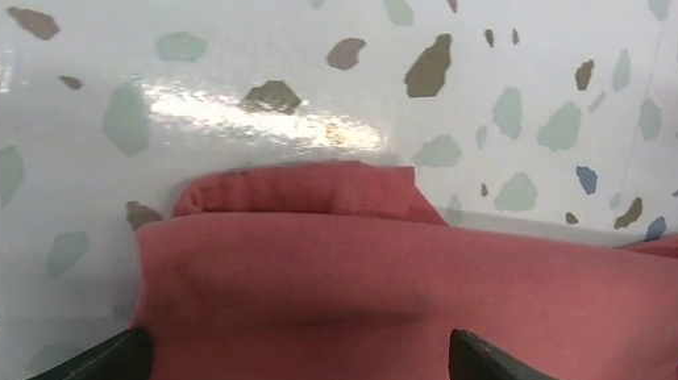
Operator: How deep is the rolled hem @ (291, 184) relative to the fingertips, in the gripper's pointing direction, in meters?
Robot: 0.038
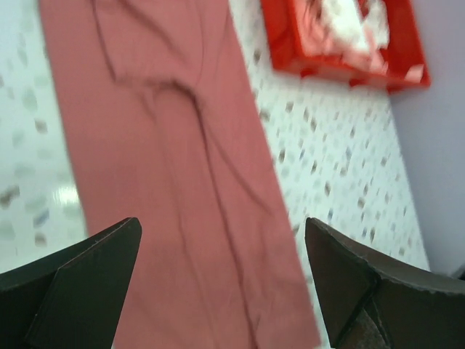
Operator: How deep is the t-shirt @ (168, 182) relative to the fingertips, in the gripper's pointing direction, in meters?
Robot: 0.147
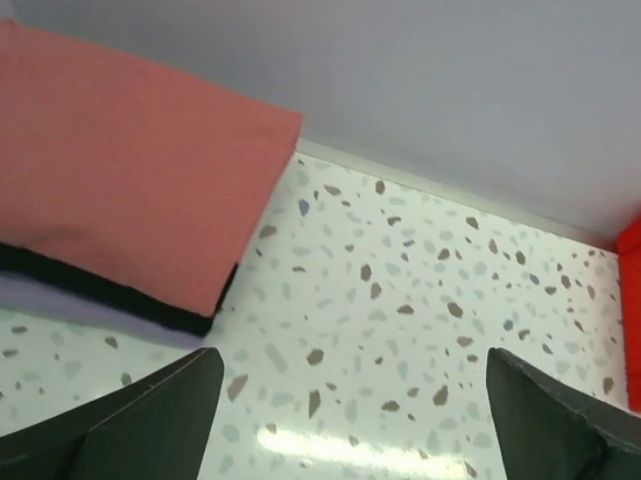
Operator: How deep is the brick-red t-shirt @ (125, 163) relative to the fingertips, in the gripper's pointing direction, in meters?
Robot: 0.239
